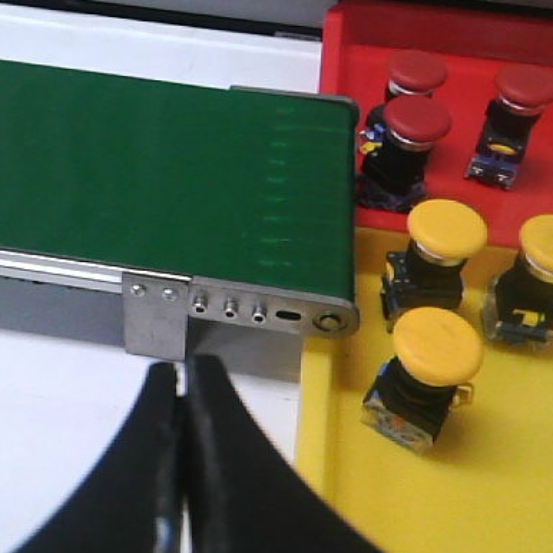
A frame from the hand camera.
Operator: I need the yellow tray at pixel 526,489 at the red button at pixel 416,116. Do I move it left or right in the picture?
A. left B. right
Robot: A
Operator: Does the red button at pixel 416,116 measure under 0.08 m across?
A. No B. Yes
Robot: B
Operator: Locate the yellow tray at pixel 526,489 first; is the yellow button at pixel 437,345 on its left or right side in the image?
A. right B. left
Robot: B
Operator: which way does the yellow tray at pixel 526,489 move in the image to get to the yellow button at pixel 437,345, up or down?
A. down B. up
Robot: B
